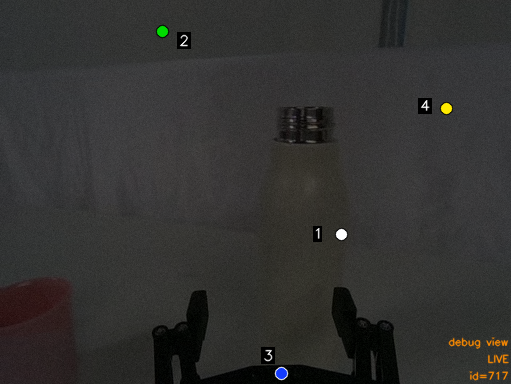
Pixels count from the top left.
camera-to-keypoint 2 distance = 32.2 inches
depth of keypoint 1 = 8.7 inches
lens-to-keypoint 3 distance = 5.0 inches
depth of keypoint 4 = 18.8 inches
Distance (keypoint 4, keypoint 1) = 15.0 inches
